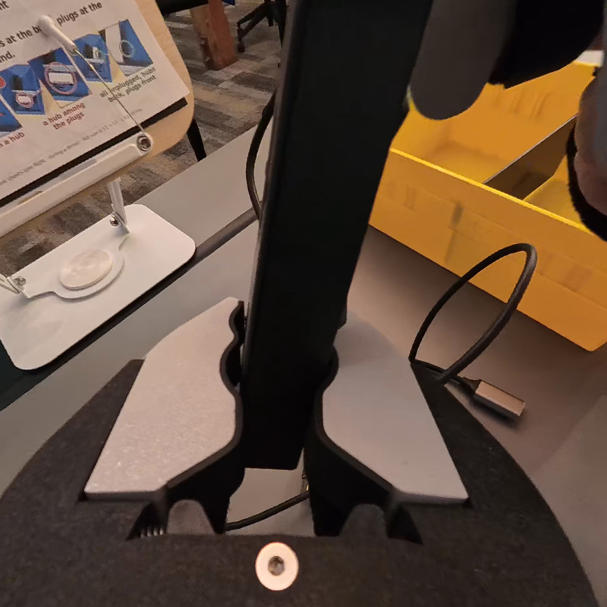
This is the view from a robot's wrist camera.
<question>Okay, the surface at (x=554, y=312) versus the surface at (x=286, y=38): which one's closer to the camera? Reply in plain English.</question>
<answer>Measured from the camera, the closer of the surface at (x=554, y=312) and the surface at (x=286, y=38) is the surface at (x=286, y=38).</answer>
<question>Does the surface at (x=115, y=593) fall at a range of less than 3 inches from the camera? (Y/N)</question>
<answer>Y.</answer>
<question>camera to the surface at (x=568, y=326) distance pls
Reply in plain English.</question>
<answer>In this image, the depth of the surface at (x=568, y=326) is roughly 11.2 inches.</answer>
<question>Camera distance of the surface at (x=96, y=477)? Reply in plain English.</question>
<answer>The distance from the camera to the surface at (x=96, y=477) is 2.4 inches.</answer>
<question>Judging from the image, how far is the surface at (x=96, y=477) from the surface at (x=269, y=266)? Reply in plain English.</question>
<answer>The estimated distance from the surface at (x=269, y=266) to the surface at (x=96, y=477) is 2.1 inches.</answer>
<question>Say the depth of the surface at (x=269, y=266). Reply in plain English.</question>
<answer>The z-distance from the camera to the surface at (x=269, y=266) is 2.9 inches.</answer>
